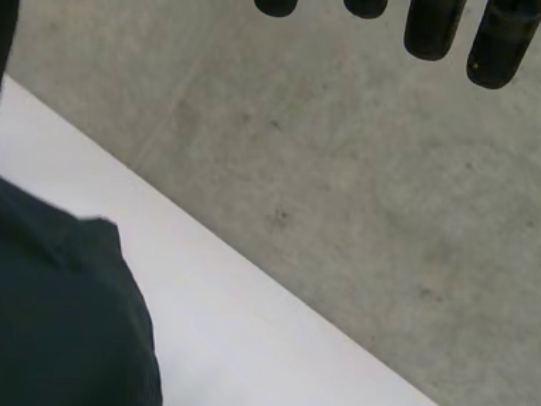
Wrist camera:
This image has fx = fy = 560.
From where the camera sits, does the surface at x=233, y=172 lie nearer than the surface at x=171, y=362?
Nope
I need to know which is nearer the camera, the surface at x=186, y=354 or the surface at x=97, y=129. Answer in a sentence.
The surface at x=186, y=354 is in front.
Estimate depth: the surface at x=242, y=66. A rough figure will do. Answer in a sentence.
The depth is 73 cm.
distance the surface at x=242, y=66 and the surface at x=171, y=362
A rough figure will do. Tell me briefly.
Somewhere around 41 cm.
